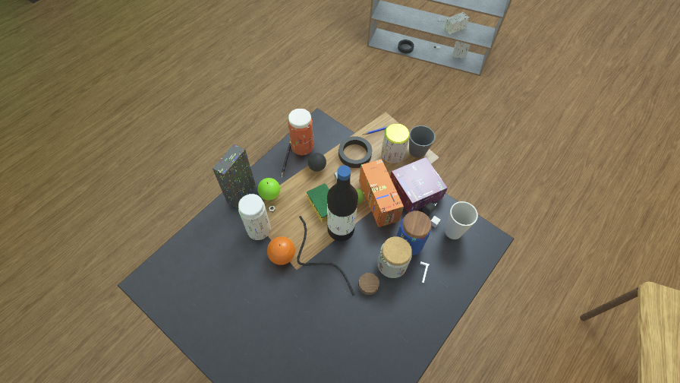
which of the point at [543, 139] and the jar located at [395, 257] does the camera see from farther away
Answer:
the point at [543, 139]
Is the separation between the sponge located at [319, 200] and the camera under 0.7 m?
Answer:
nope
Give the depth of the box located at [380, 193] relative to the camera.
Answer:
1.16 m
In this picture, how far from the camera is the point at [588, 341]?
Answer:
1.91 m
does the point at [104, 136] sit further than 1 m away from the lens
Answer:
yep
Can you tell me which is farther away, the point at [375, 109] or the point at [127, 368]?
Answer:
the point at [375, 109]
